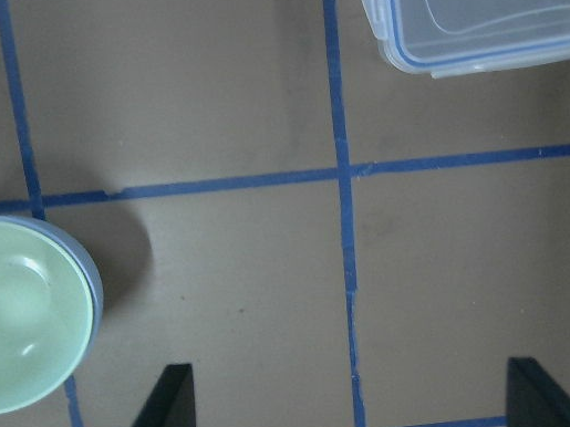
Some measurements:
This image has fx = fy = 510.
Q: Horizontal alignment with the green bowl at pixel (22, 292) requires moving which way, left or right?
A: Going by the photo, left.
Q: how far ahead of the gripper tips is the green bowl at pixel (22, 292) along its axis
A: 251 mm along the approach axis.
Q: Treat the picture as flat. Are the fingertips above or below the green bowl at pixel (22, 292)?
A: In the picture, the fingertips are below the green bowl at pixel (22, 292).
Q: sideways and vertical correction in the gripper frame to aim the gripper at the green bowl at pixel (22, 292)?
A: Go 245 mm to the left and 56 mm down.
